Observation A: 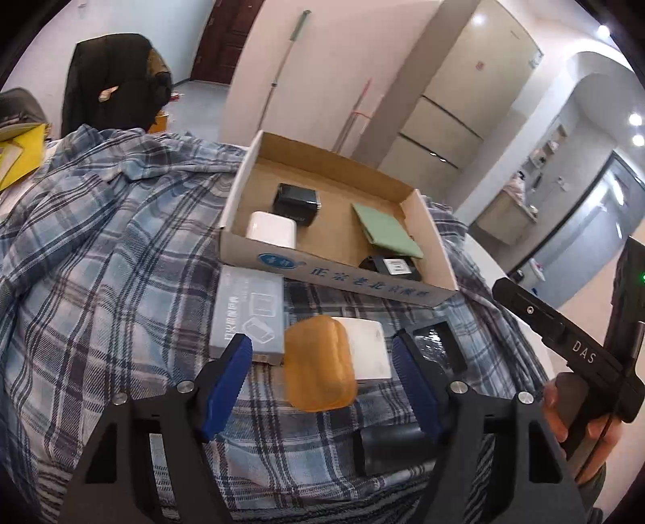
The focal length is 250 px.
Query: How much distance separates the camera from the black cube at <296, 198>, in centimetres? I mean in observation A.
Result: 22.9
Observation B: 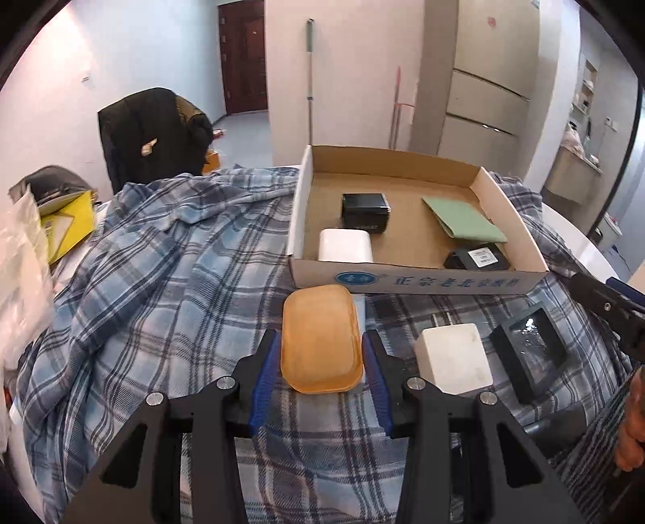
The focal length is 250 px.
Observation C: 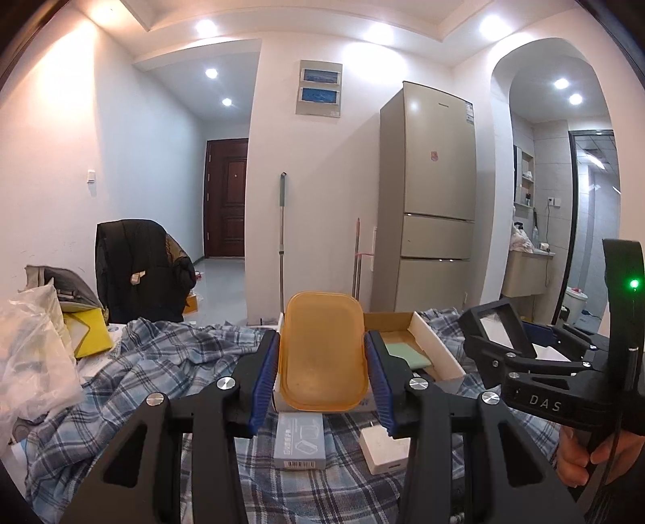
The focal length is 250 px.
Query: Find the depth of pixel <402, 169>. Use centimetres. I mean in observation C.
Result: 127.8
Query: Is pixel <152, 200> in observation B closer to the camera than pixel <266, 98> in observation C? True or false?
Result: true
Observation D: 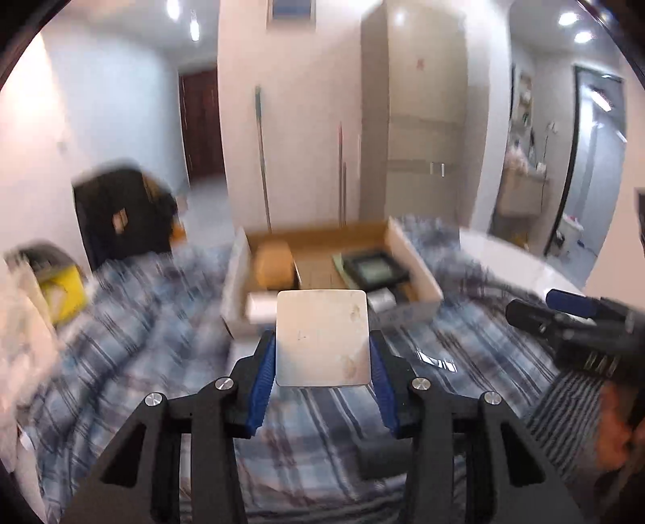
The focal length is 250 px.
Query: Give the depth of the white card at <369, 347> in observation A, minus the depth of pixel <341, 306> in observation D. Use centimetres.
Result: 5.1
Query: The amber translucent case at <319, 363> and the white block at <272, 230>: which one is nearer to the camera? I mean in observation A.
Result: amber translucent case
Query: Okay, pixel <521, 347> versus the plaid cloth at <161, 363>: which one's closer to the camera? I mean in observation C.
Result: pixel <521, 347>
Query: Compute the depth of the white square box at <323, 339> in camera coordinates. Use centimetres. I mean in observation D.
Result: 11.5
